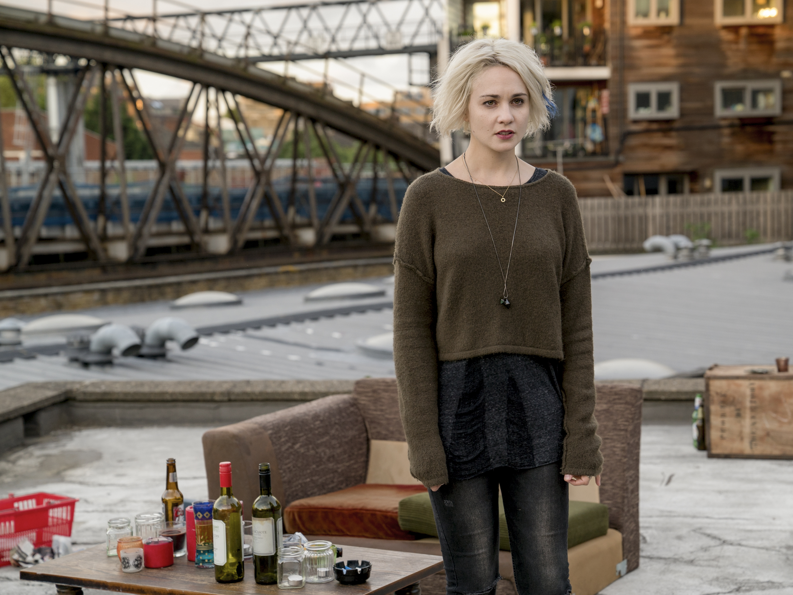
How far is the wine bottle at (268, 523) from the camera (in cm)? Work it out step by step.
Edge pixels: (264, 462), (268, 584)
Real size ~ 30.6 cm
Size in pixels = sqrt((268 - 264)**2 + (584 - 462)**2) = 122 px
Focal length ~ 1730 px
Distance = focal length * real size / size in pixels = 1730 * 30.6 / 122 = 433.9 cm
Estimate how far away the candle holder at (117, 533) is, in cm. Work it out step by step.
Edge pixels: (115, 517), (115, 555)
Real size ~ 10.1 cm
Size in pixels = 555 - 517 = 38 px
Distance = focal length * real size / size in pixels = 1730 * 10.1 / 38 = 459.8 cm
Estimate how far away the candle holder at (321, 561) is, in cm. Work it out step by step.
Edge pixels: (320, 540), (320, 583)
Real size ~ 10.8 cm
Size in pixels = 583 - 540 = 43 px
Distance = focal length * real size / size in pixels = 1730 * 10.8 / 43 = 434.5 cm
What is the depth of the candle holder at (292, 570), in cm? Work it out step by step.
Edge pixels: (290, 546), (291, 588)
Real size ~ 10.4 cm
Size in pixels = sqrt((291 - 290)**2 + (588 - 546)**2) = 42 px
Distance = focal length * real size / size in pixels = 1730 * 10.4 / 42 = 428.4 cm
